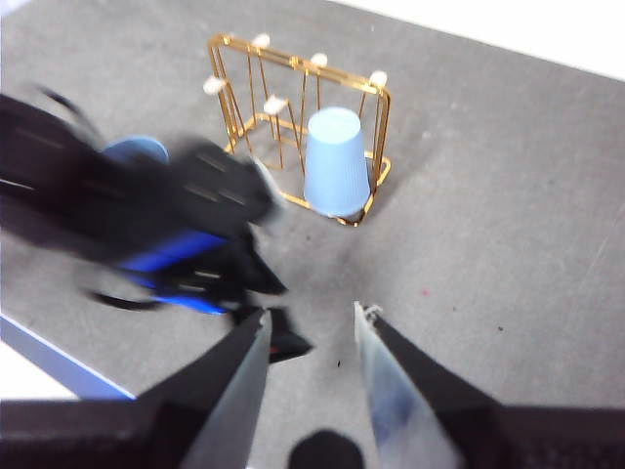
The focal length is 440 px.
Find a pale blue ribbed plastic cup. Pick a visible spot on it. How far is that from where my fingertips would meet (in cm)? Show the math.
Where the fingertips would meet: at (323, 338), depth ~ 12.3 cm
Pale blue ribbed plastic cup: at (337, 191), depth ~ 49.6 cm
Ahead = object depth - fingertip depth = 49.6 - 12.3 = 37.3 cm
Right of the fingertips ~ 1.8 cm
Down from the fingertips ~ -7.7 cm
Total distance = sqrt(ahead**2 + right**2 + down**2) = sqrt(37.3**2 + 1.8**2 + (-7.7)**2) = 38.1 cm
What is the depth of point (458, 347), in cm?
48.1
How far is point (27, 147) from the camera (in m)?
0.224
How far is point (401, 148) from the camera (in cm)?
64.2
